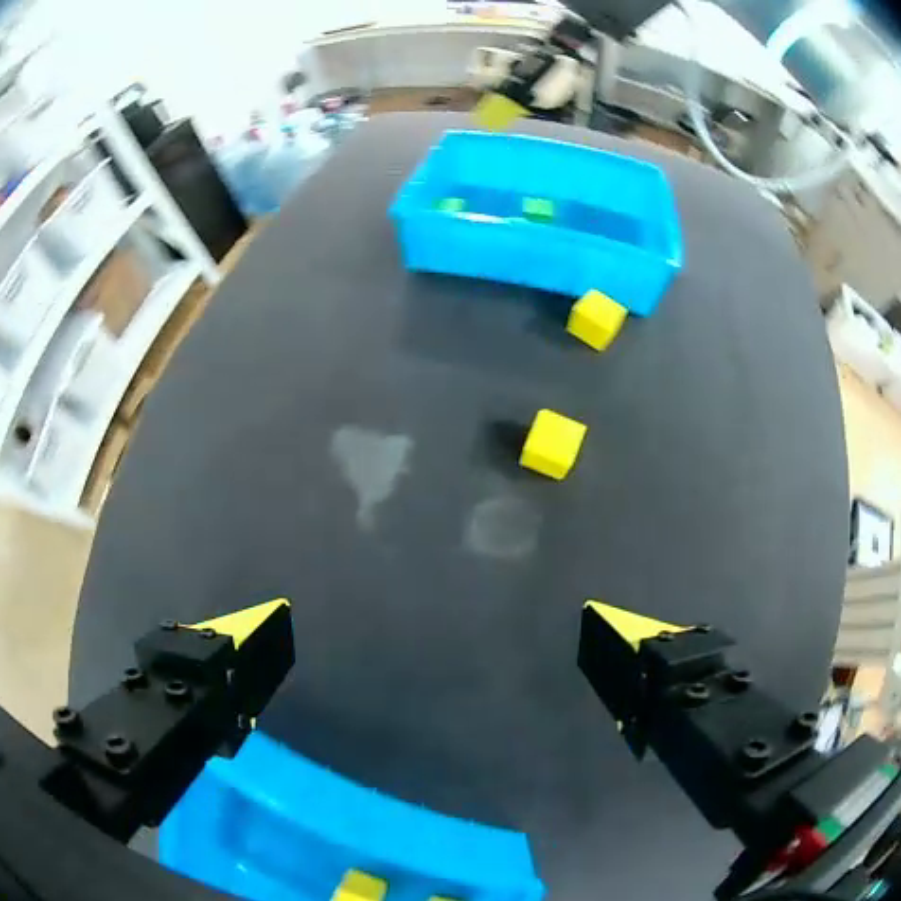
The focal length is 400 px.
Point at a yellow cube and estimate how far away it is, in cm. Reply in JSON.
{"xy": [553, 443], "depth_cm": 23.5}
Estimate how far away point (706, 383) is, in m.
0.27
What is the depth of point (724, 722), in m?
0.04
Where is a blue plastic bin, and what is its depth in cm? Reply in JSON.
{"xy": [619, 209], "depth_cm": 32.8}
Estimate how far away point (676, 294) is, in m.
0.30
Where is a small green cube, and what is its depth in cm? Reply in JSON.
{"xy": [540, 209], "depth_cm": 30.1}
